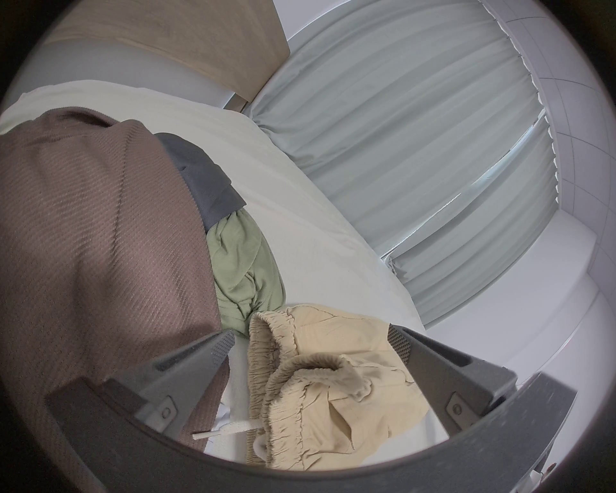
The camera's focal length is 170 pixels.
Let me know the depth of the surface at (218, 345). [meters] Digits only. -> 0.072
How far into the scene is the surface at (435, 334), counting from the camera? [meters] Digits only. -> 1.537
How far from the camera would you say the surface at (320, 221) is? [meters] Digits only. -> 0.545
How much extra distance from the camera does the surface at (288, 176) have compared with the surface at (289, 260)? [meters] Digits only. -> 0.340
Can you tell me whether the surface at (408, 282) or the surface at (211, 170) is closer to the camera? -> surface at (211, 170)
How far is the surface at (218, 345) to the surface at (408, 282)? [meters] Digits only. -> 1.706
